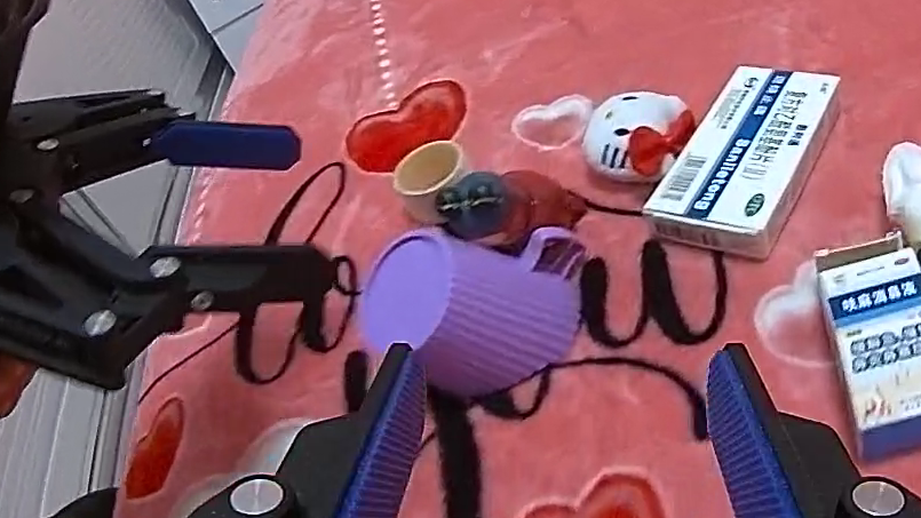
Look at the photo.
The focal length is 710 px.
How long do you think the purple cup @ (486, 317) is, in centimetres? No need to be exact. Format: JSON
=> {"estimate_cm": 9}
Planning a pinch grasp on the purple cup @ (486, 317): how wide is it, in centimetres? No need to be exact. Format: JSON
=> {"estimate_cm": 6}
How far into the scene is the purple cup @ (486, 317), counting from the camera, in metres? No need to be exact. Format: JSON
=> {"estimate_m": 0.26}
